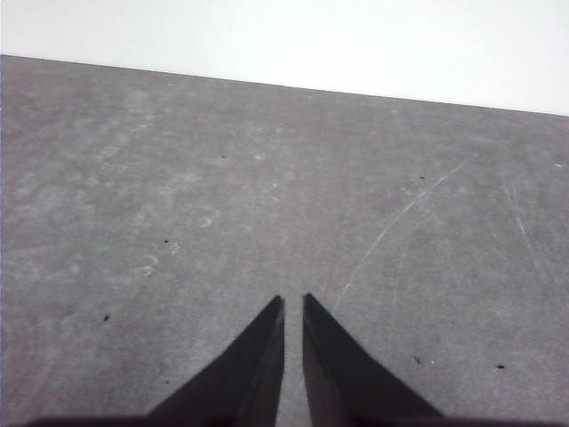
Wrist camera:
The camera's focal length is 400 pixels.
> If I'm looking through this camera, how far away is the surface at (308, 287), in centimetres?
29.2 centimetres
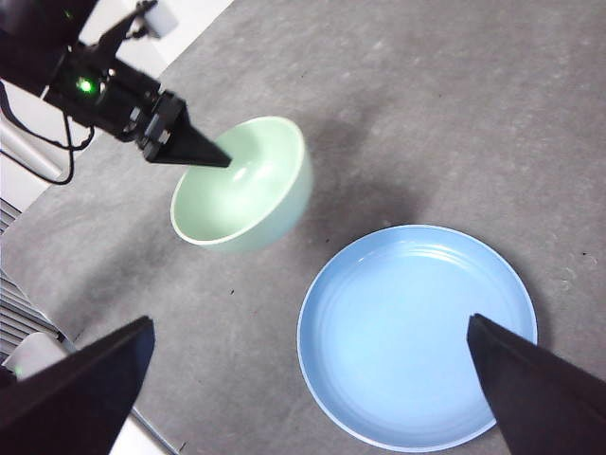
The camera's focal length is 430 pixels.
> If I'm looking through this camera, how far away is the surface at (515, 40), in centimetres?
54.2 centimetres
